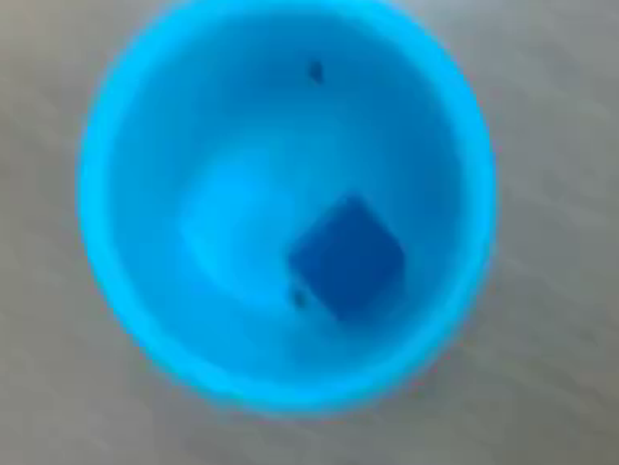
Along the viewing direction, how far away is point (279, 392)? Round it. 24 centimeters.
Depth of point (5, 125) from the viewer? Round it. It's roughly 32 centimeters from the lens.
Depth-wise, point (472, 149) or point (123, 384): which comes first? Looks like point (472, 149).
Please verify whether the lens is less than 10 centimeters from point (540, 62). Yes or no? no
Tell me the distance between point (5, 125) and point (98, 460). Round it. Straight line: 11 centimeters.
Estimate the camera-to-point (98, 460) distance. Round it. I'd estimate 32 centimeters.
